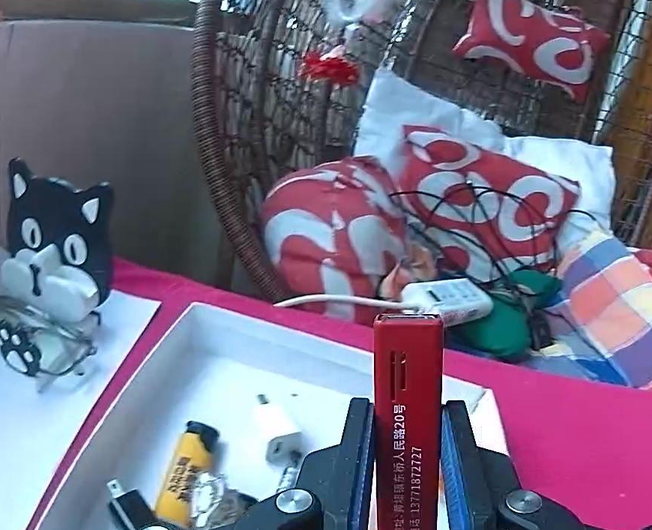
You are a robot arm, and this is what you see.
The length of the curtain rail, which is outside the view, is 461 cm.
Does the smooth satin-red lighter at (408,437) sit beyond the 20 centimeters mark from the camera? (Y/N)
N
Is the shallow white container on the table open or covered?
The shallow white container is open.
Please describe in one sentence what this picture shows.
A gripper holds a red lighter bearing white printed text above a white tray of small items, with a black-and-white cat-shaped object to the left and a woven chair piled with cushions and cables behind.
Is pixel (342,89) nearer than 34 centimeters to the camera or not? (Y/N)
N
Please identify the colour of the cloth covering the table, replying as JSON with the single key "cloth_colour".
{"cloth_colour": "bright pink"}
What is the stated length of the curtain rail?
The stated length of the curtain rail is 461 cm.
